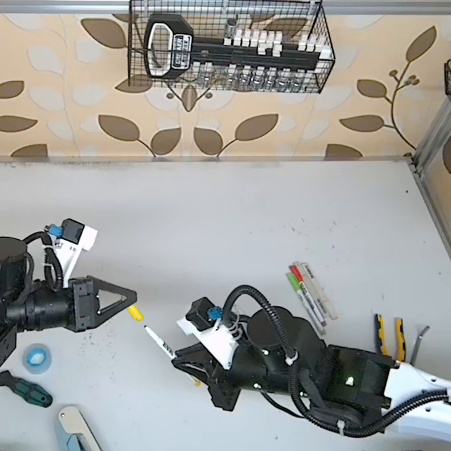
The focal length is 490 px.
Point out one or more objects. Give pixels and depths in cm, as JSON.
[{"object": "blue tape roll", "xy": [36, 358], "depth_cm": 91.1}, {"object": "green black screwdriver", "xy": [34, 393], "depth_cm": 84.7}]
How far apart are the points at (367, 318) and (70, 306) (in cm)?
61.5
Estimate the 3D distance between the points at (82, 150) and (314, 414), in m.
0.90
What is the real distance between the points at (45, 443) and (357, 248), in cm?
73.6
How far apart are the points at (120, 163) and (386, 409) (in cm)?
87.0
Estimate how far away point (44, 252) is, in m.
0.65
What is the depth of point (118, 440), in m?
0.82
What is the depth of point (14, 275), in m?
0.58
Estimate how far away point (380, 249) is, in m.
1.06
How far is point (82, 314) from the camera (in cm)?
61.6
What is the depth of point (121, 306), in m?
0.68
